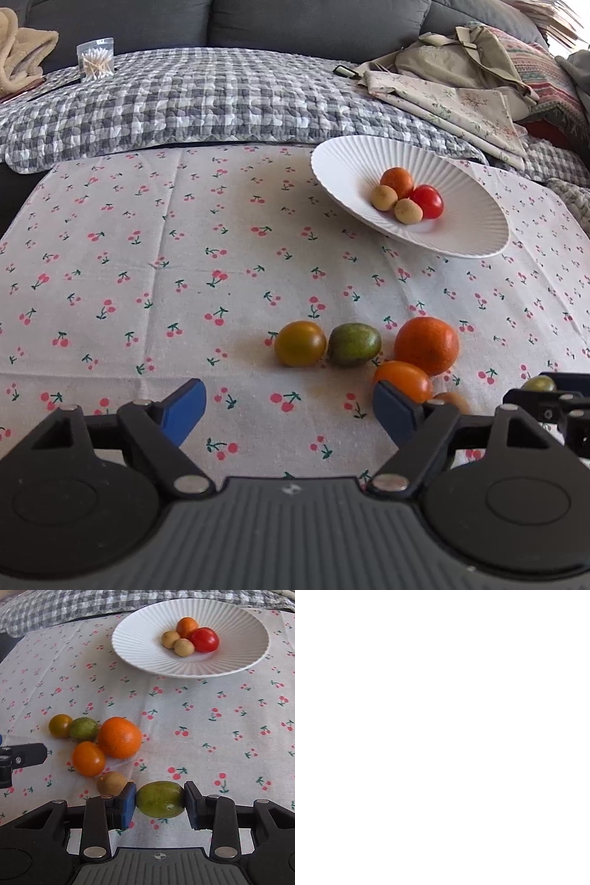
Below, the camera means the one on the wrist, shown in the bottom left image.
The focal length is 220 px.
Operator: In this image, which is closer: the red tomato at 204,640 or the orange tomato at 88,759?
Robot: the orange tomato
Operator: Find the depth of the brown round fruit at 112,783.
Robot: about 18.8cm
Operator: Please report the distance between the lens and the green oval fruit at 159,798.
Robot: about 12.3cm
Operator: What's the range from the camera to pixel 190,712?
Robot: about 24.2cm
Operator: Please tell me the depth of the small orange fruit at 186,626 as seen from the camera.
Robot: about 28.6cm
